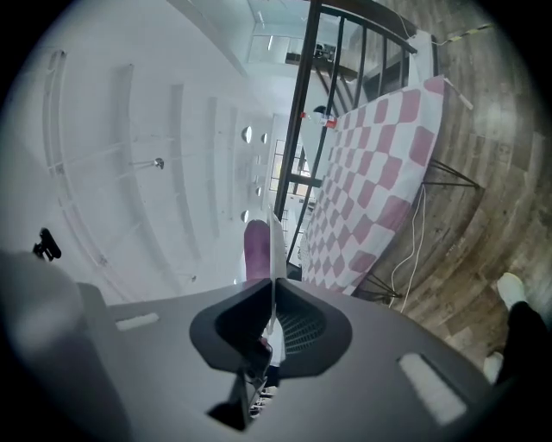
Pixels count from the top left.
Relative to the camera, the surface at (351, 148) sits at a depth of 19.0 in.
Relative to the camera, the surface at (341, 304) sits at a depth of 2.6 in.
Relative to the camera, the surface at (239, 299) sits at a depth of 2.8 in.
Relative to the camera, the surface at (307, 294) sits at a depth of 3.1 in.
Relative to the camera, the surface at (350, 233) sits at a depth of 16.9 in.
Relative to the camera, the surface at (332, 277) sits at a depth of 19.3 in.
